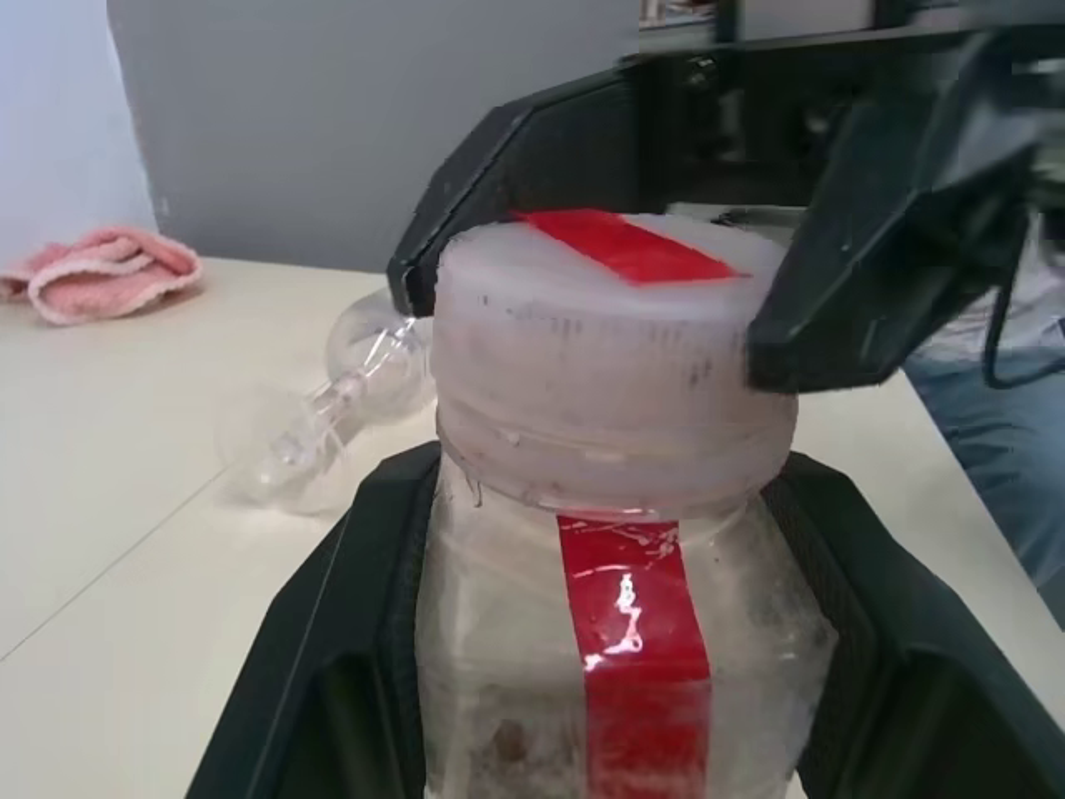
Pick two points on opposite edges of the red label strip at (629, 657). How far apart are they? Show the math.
Actual size ≈ 1.1 cm
Opposite edges: (582, 663), (704, 648)
Apparent size = sqrt((704 - 582)^2 + (663 - 648)^2) = 123 px
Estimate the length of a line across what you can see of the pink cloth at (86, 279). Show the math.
Actual size ≈ 13.2 cm
Opposite edges: (27, 297), (188, 249)
Apparent size = sqrt((188 - 27)^2 + (297 - 249)^2) = 168 px
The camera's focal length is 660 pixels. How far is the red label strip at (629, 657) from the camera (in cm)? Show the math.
Depth = focal length * actual size / apparent size = 660 * 1.1 / 123 = 5.9 cm
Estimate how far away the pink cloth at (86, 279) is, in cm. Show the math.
Depth = focal length * actual size / apparent size = 660 * 13.2 / 168 = 51.9 cm
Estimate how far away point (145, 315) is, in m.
0.551
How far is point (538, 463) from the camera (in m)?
0.064
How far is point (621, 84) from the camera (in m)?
0.113
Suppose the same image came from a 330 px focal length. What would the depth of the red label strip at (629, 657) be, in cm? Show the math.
Depth = focal length * actual size / apparent size = 330 * 1.1 / 123 = 3.0 cm
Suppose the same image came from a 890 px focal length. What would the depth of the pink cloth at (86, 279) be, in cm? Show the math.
Depth = focal length * actual size / apparent size = 890 * 13.2 / 168 = 69.9 cm
